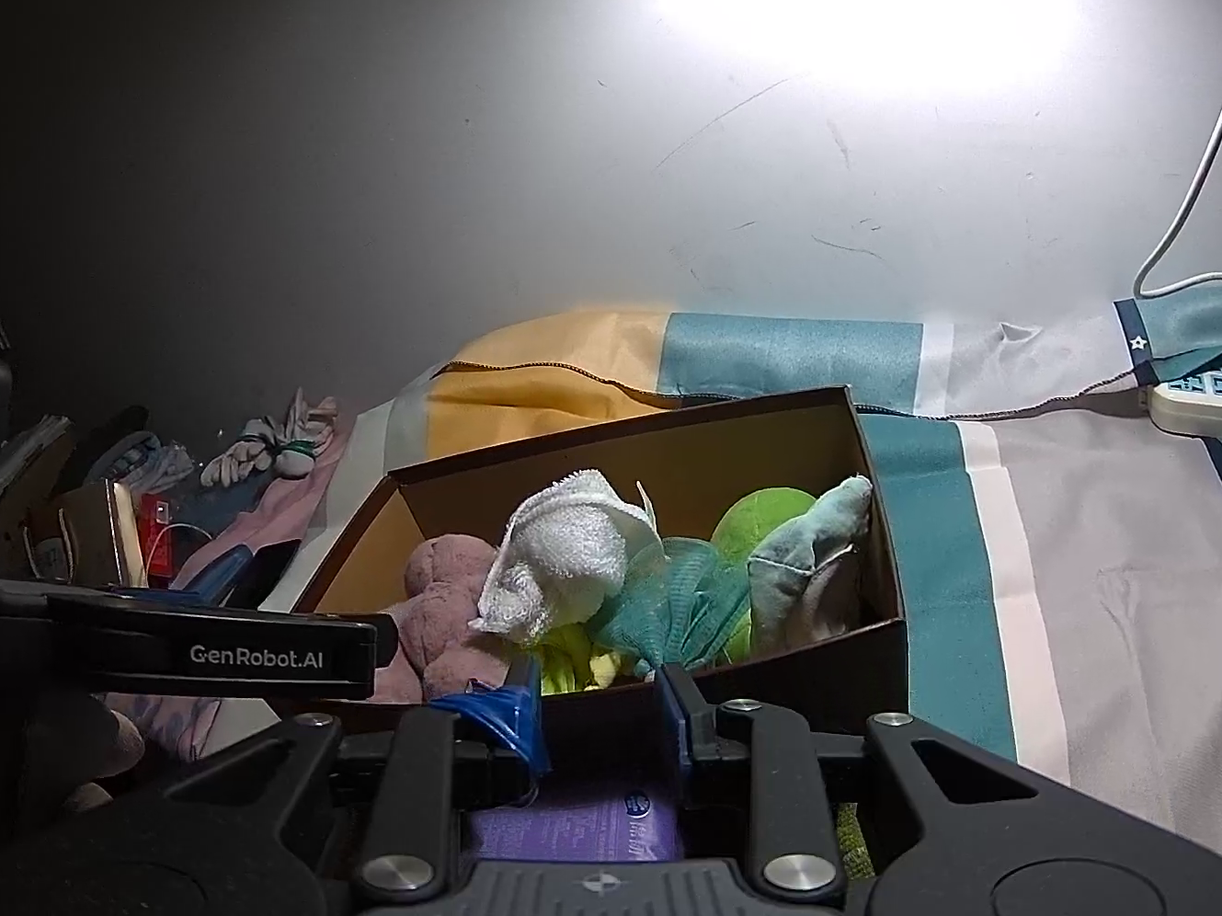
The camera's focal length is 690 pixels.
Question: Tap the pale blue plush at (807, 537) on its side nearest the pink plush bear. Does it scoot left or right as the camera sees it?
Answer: right

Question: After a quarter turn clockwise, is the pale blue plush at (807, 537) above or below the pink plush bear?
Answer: below

